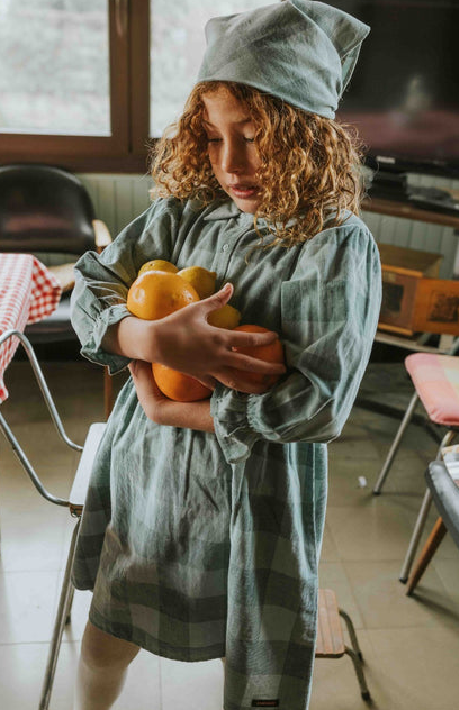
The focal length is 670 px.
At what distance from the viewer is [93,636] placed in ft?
3.52

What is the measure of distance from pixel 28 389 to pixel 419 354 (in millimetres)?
1608

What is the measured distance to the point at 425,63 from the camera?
2464 millimetres

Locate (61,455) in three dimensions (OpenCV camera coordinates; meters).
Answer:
(-0.59, 0.36, 2.36)

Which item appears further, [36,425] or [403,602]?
[36,425]

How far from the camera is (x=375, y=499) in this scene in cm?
225

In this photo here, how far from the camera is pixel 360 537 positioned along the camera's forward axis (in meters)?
2.07

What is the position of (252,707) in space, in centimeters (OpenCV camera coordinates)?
(3, 53, 101)

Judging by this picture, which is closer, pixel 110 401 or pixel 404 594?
pixel 404 594

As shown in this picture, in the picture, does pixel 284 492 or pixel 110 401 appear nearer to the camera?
pixel 284 492

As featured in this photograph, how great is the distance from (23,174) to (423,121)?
5.23ft

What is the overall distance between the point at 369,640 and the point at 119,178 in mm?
2144

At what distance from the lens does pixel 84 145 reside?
2893mm

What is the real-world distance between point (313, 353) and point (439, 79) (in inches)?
82.5

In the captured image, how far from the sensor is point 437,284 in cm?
236

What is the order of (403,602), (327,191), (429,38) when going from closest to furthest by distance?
(327,191) < (403,602) < (429,38)

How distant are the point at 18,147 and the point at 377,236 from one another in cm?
166

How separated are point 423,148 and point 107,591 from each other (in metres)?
2.13

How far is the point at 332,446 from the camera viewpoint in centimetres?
255

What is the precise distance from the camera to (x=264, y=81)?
2.42 feet

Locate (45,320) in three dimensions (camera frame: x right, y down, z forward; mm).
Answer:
(-637, -119, 2313)

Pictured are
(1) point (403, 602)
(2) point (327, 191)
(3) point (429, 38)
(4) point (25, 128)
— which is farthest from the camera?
(4) point (25, 128)

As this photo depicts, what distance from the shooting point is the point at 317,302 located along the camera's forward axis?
0.79 metres
